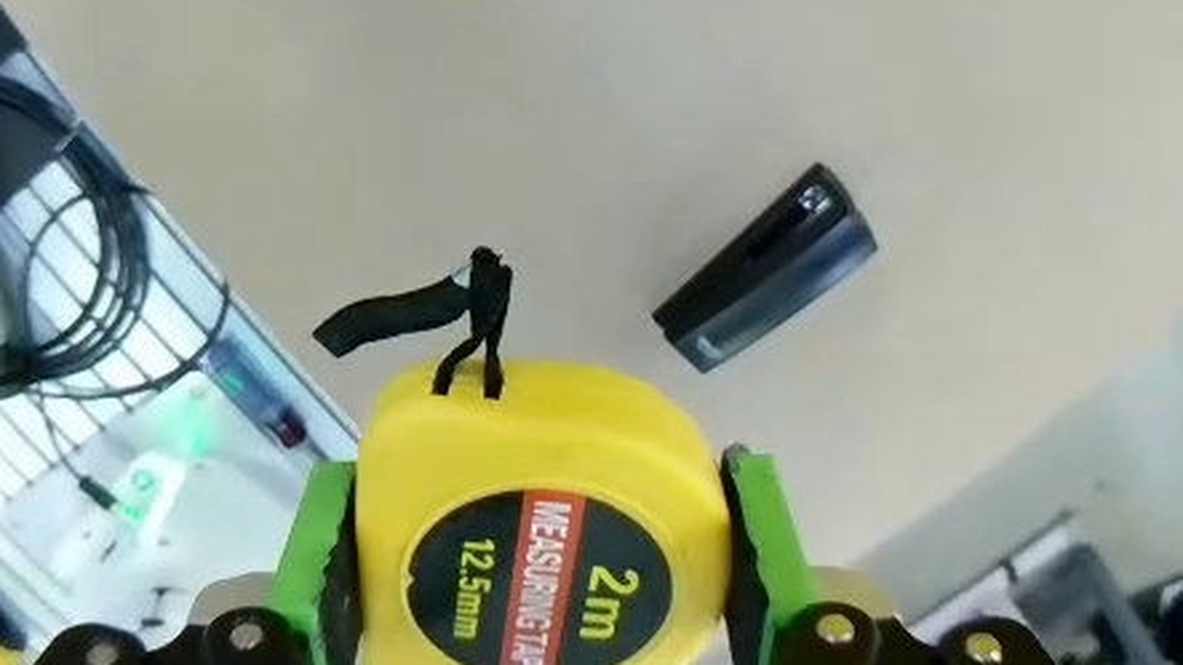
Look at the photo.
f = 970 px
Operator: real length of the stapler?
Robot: I'd guess 4.4 inches.
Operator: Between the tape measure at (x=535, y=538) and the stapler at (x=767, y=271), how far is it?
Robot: My estimate is 13.7 inches.
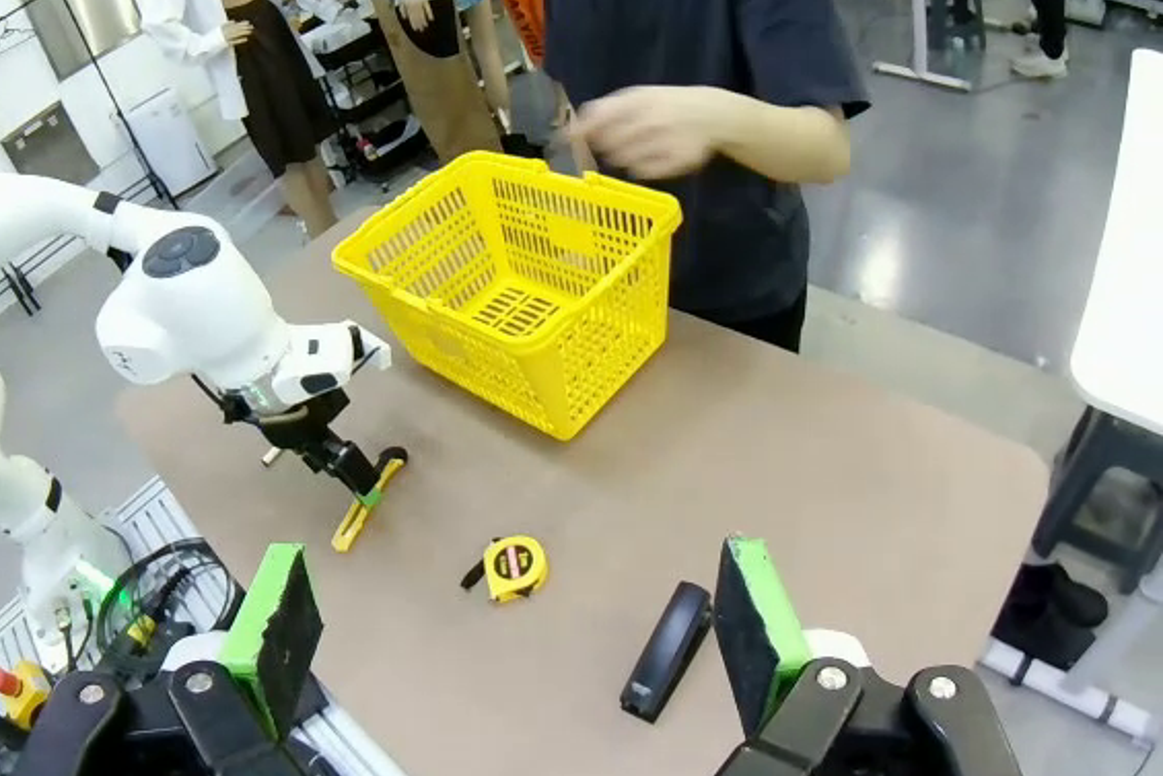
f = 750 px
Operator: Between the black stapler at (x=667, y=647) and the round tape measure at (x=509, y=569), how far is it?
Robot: My estimate is 7.3 inches.
